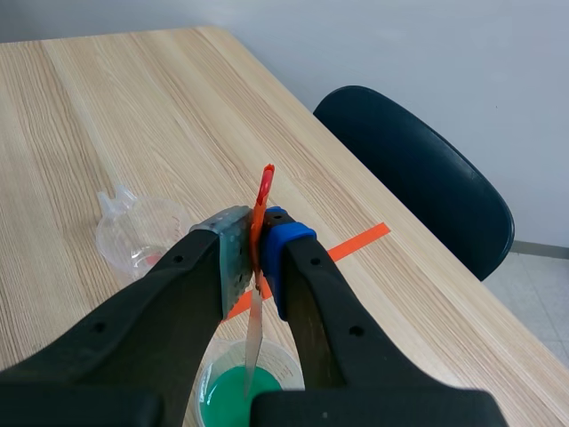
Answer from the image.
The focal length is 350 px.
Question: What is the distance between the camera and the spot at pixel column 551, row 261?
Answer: ~158.7 cm

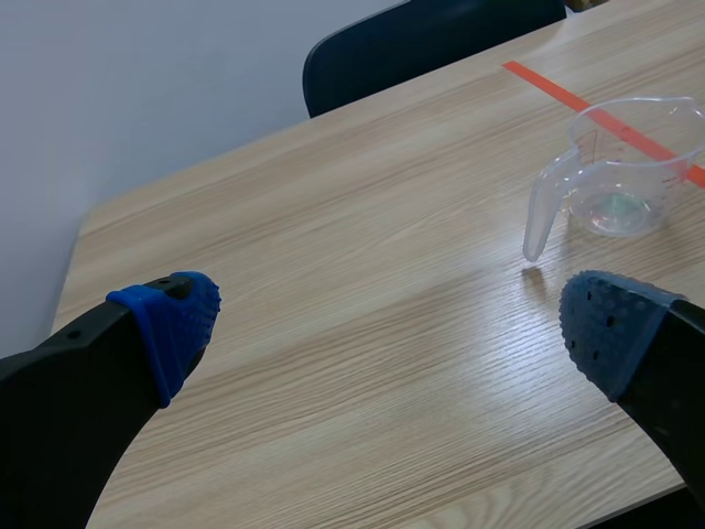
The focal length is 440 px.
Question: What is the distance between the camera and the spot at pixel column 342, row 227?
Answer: ~47.8 cm

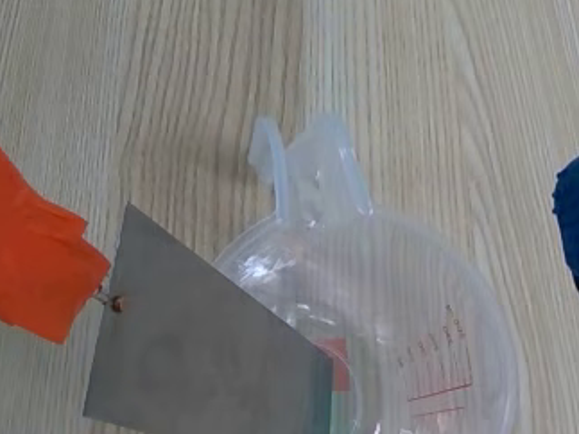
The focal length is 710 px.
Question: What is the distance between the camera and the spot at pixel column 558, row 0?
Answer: ~36.7 cm

